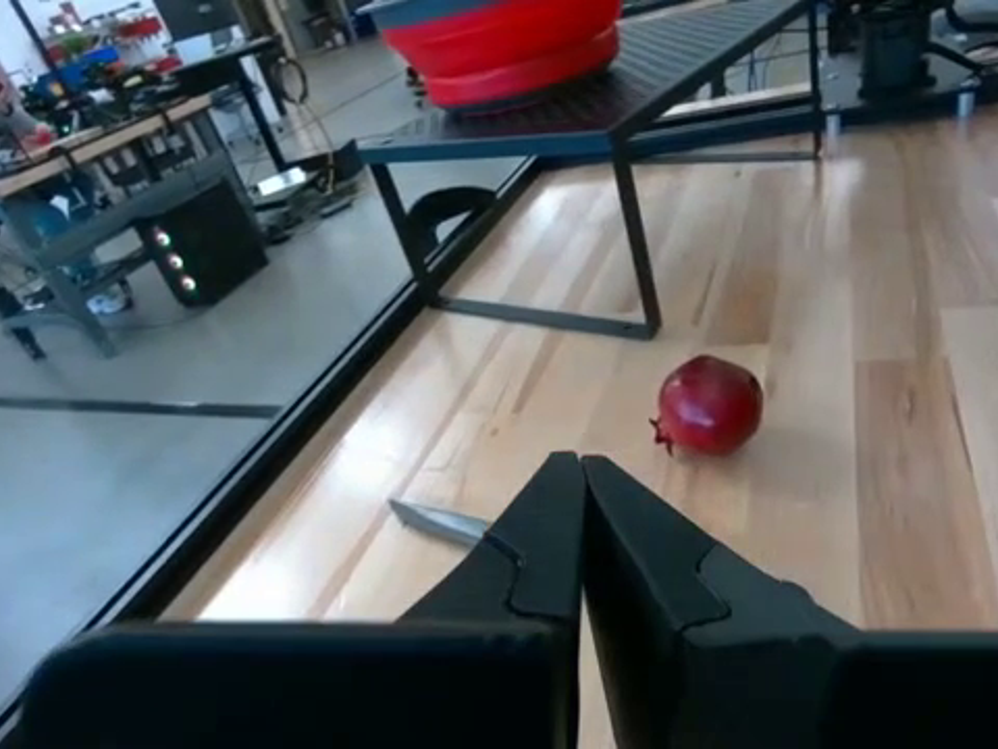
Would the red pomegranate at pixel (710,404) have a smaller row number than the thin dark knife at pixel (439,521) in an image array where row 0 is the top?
yes
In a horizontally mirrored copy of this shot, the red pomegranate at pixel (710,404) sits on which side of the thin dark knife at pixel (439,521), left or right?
left
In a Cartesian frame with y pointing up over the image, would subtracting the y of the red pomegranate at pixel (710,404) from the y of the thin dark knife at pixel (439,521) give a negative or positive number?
negative
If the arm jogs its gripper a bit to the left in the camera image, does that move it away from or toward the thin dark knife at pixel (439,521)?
toward
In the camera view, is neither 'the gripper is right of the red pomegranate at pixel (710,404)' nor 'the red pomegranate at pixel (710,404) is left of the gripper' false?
no
